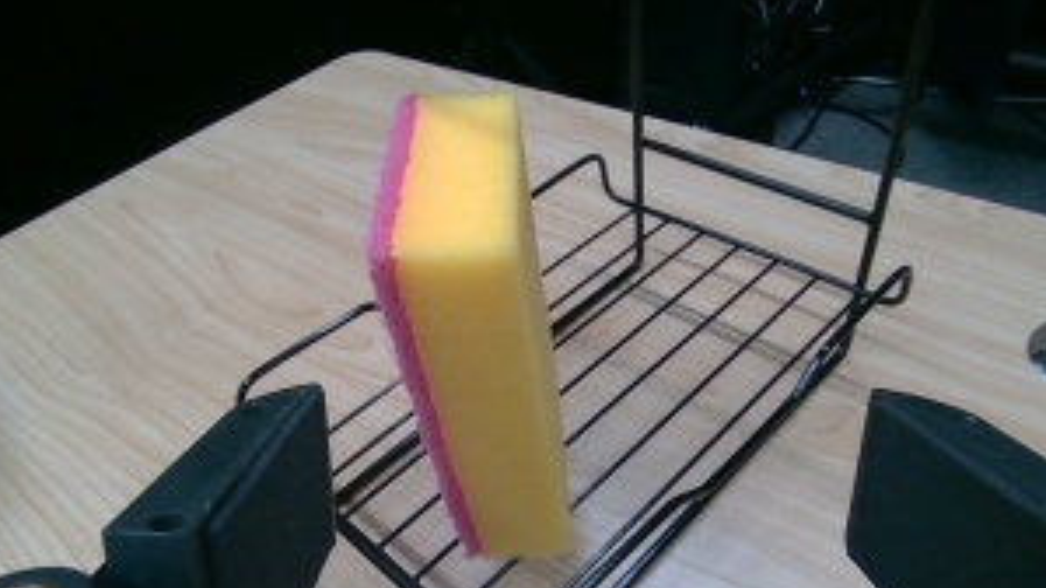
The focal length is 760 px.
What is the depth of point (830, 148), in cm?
162.3
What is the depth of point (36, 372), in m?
0.378
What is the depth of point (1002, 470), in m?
0.077
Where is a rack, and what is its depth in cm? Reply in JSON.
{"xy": [704, 327], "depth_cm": 32.9}
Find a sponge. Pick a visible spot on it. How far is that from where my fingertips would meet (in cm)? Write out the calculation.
Where the fingertips would meet: pixel (590, 453), depth ~ 11.2 cm
Sponge: pixel (453, 243), depth ~ 14.4 cm
Ahead = object depth - fingertip depth = 14.4 - 11.2 = 3.2 cm
Right of the fingertips ~ -2.3 cm
Down from the fingertips ~ -3.8 cm
Total distance = sqrt(ahead**2 + right**2 + down**2) = sqrt(3.2**2 + (-2.3)**2 + (-3.8)**2) = 5.5 cm
